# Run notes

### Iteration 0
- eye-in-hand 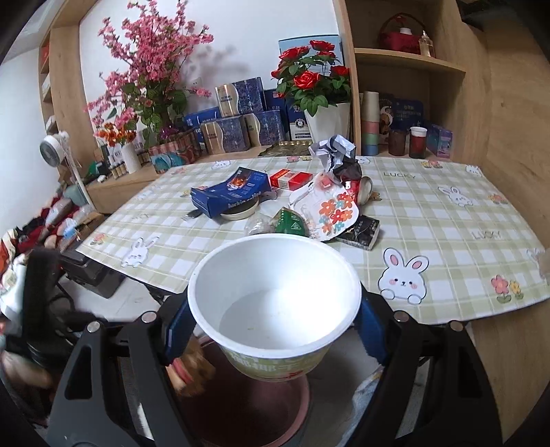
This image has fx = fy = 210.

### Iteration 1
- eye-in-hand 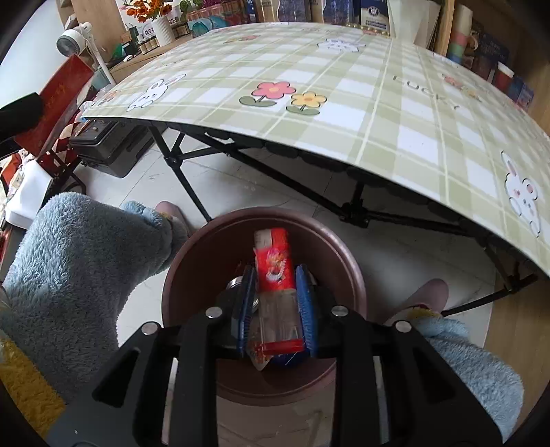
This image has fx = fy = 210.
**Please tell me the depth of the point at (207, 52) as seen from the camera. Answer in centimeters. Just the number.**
30.4

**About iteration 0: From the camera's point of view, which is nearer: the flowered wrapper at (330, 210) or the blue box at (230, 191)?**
flowered wrapper

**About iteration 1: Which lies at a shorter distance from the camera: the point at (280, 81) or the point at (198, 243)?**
point at (280, 81)

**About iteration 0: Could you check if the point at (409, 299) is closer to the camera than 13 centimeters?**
No.

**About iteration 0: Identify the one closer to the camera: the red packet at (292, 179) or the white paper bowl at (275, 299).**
white paper bowl

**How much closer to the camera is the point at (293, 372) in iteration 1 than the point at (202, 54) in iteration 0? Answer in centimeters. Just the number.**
59.7

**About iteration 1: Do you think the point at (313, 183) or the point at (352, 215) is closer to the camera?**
point at (352, 215)

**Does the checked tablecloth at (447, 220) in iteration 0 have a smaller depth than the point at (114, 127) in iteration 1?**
Yes.

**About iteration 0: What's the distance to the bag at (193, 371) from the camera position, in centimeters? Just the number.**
14.4

